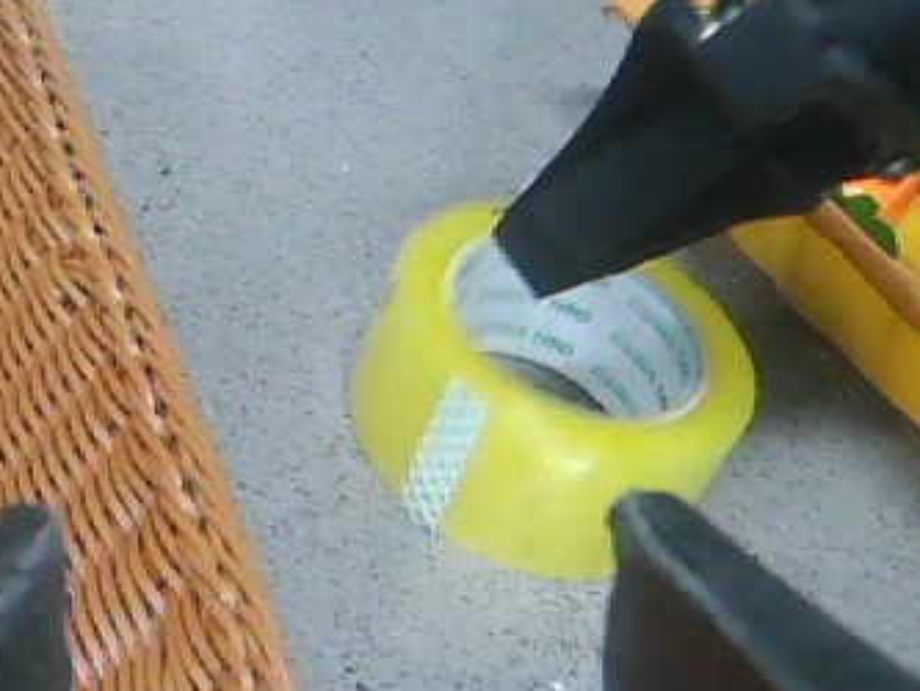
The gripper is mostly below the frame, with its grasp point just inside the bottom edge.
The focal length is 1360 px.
(1) what sideways move puts the gripper in line with the tape?
1: right: 1.9 inches 2: left: 1.9 inches
Solution: 1: right: 1.9 inches
(2) The tape — how far ahead of the fingertips along the approach axis?
1: 21.0 inches 2: 32.7 inches 3: 13.5 inches 4: 8.7 inches
Solution: 4: 8.7 inches
